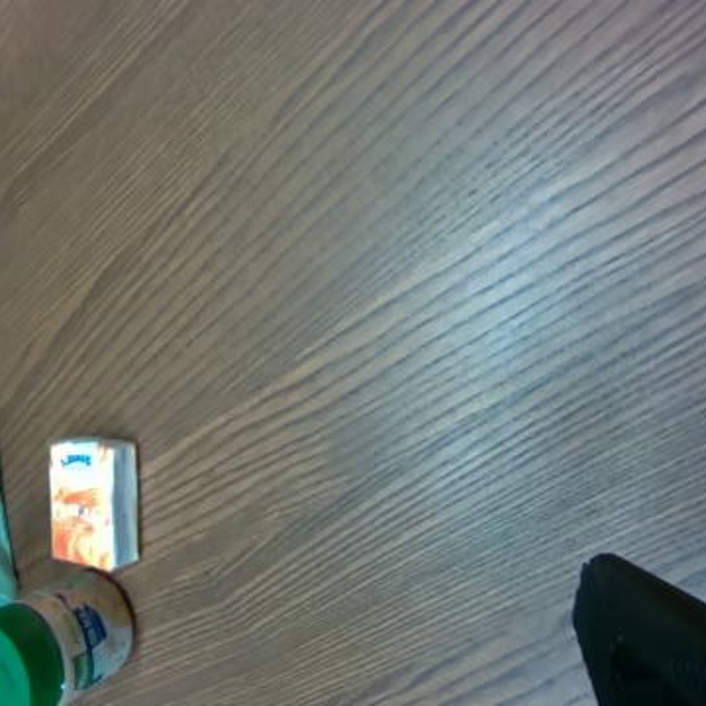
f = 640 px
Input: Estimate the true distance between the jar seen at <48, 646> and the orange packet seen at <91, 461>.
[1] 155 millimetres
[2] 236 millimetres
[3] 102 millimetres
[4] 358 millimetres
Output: 3
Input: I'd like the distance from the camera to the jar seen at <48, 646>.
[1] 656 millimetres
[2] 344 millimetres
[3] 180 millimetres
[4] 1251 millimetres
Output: 2
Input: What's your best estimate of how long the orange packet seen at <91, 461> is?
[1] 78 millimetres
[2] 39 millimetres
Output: 1
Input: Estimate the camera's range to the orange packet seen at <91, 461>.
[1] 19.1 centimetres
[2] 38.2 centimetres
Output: 2
